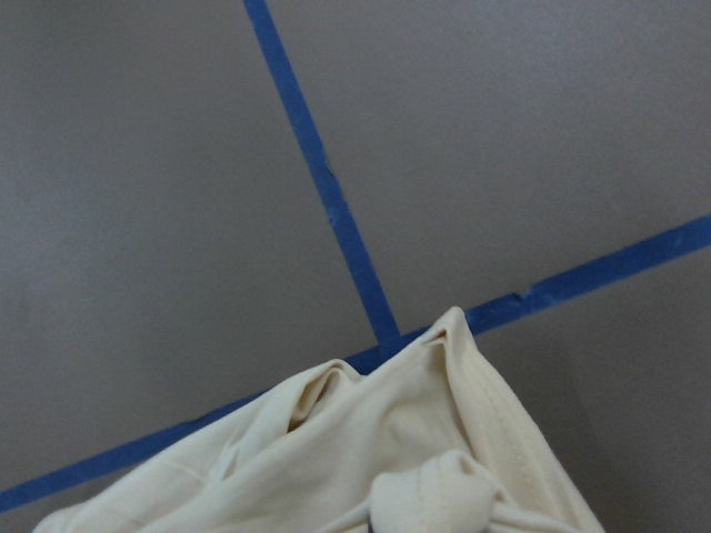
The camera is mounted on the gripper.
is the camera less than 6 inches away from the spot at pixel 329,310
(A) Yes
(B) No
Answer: (B)
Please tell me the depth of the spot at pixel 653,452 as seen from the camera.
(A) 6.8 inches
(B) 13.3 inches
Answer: (A)
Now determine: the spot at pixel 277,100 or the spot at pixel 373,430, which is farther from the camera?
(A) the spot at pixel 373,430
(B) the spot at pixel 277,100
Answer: (B)
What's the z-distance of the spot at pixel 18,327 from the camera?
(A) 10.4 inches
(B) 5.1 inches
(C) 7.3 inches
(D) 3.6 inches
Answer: (A)
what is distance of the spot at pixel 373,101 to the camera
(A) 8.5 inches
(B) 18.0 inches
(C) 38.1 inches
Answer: (A)
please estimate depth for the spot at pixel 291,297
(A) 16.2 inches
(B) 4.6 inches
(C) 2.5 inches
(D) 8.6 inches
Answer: (D)
